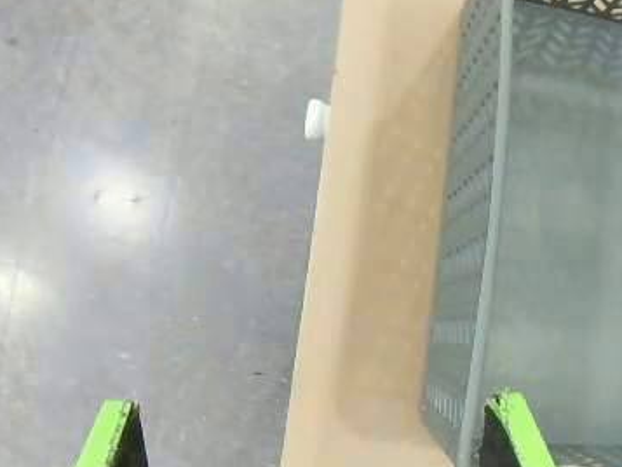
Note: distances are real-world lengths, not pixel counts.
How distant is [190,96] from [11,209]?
0.45 meters

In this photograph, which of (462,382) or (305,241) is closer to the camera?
(462,382)

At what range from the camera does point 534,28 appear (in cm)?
38.2

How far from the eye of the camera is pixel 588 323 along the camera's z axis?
360mm

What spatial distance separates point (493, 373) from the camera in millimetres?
355

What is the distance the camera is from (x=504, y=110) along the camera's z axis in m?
0.25

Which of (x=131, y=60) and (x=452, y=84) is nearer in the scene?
(x=452, y=84)

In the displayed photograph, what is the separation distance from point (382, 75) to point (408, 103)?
0.077ft

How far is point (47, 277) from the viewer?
1.21 m

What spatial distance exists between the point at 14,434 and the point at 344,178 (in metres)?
1.12

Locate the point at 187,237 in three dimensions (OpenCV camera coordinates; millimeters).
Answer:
(-242, 9, 1228)

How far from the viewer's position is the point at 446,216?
1.133ft

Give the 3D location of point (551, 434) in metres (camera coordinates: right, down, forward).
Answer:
(0.145, 0.122, 0.351)

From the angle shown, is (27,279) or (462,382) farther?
(27,279)

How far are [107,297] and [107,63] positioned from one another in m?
0.49

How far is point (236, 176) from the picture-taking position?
1244 mm

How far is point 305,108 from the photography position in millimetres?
1264

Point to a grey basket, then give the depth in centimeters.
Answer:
[603, 203], 36.9 centimeters
